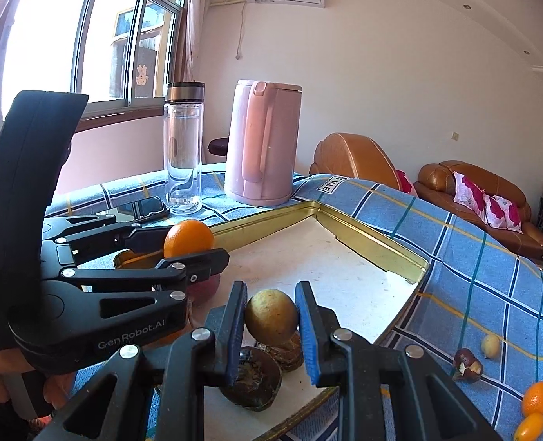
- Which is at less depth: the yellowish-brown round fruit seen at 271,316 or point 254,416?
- The yellowish-brown round fruit seen at 271,316.
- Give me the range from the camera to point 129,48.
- 1163 mm.
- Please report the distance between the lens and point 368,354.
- 64 mm.
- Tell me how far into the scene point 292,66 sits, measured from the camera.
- 2066 mm.
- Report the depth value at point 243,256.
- 289 mm.
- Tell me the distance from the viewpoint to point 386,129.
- 2206 mm.
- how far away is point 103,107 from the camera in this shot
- 1132 mm.
